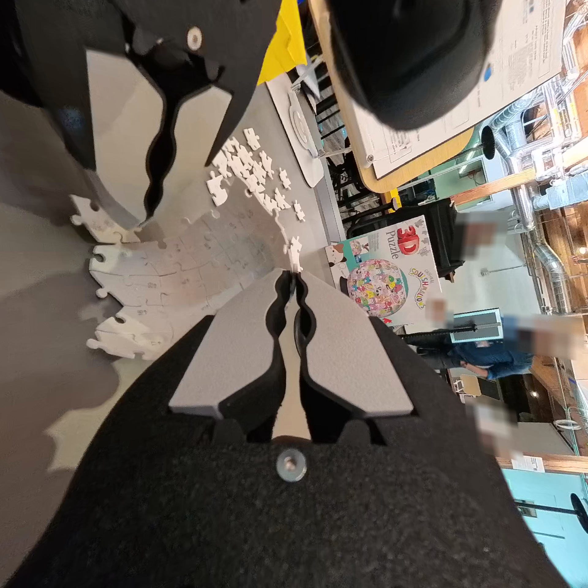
Prompt: Say how far the spot at pixel <183, 269> is from the spot at pixel <281, 39>. Report lengths in centimetres.
Response: 28.0

Prompt: The spot at pixel <65, 412> from the spot at pixel <528, 146>, distance, in centimetres?
Response: 592.7

Prompt: is the spot at pixel <528, 146> nearer to camera compared to the spot at pixel <267, 400>
Write 1 for yes and 0 for no.
Response: 0

Prompt: Could you estimate how far the spot at pixel <65, 412> is from the camera, in centimetres?
Response: 12.4

Prompt: Say how far the spot at pixel <267, 400> is from the spot at pixel <552, 247>. Report lengths in centimetres.
Response: 679.1

Prompt: Checking: how far is the spot at pixel <281, 39> from my camera right now, in centimetres?
Response: 26.8

Prompt: Report the depth value at the spot at pixel <183, 269>. Report lengths in centimetres.
Response: 18.6

Prompt: Is it more than 200 cm from the camera to the spot at pixel <476, 365>? Write 1 for yes and 0 for no.
Response: 1

